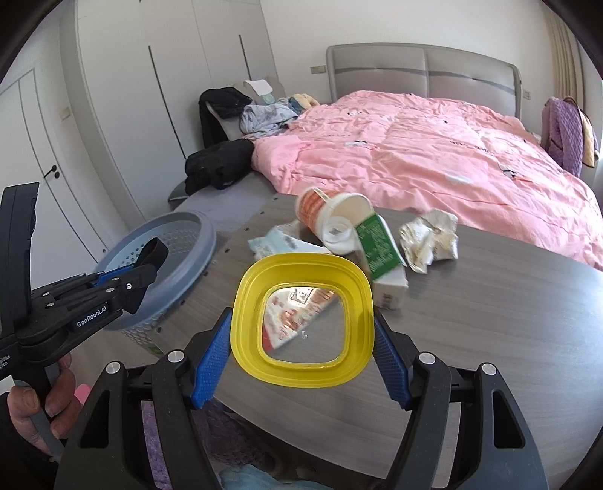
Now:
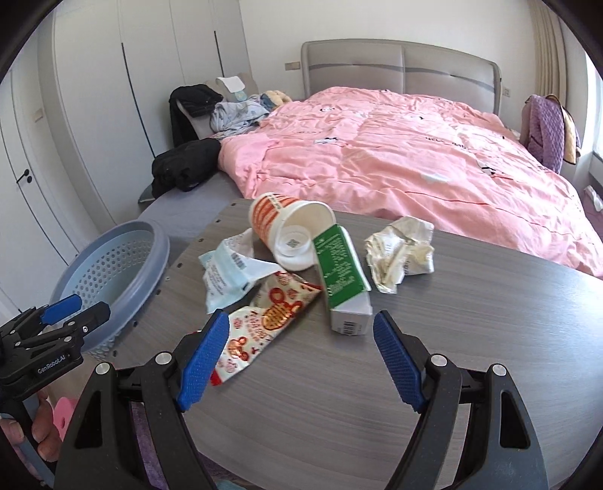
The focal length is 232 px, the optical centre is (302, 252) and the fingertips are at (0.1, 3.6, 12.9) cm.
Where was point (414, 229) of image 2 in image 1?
[440, 220]
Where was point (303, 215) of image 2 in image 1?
[345, 206]
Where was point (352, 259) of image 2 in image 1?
[390, 241]
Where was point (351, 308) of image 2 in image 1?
[390, 281]
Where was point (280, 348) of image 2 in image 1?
[328, 318]
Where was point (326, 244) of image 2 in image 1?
[367, 229]
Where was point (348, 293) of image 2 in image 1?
[388, 267]
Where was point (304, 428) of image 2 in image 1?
[346, 389]
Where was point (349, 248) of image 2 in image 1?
[387, 232]
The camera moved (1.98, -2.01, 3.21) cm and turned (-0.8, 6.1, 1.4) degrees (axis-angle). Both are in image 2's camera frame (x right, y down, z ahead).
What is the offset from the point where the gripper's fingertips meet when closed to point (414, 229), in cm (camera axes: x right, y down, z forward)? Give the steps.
Match in image 1: (440, 220)
Lens distortion: too large to triangulate
Depth by eye ≈ 20.9 cm
Right of the camera ≈ 11.1 cm
Down from the camera ≈ -2.2 cm
Offset = (right, down, depth) − fingertips = (11.1, -2.2, 20.9) − (0.1, 3.6, 12.9) = (11.0, -5.8, 8.0) cm
Would the fingertips close on that exact spot? no
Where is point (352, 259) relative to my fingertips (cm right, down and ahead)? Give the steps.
Match in image 1: (390, 241)
Lens distortion: small
With the camera's turn undone = (390, 241) rotated by (0.8, -6.1, -1.4) degrees = (362, 236)
Disparity in y = 236 − 259 = -23 px
Pixels from centre = 236 − 252 = -16 px
Depth = (focal length × move down − pixels from centre × move ahead) ÷ disparity = (232 × (-2.01) − (-16) × 3.21) ÷ (-23) = (-466.32 − (-51.36)) ÷ (-23) = -414.96 ÷ (-23) = 18.0 cm
Right of the camera = (x − centre x) × depth ÷ focal length = (352 − 302) × 18.0 ÷ 232 = 3.9 cm
Down from the camera = (y − centre y) × depth ÷ focal length = (259 − 252) × 18.0 ÷ 232 = 0.5 cm
Offset = (right, down, depth) − fingertips = (3.9, 0.5, 18.0) − (0.1, 3.6, 12.9) = (3.8, -3.1, 5.1) cm
Would the fingertips close on that exact spot? no
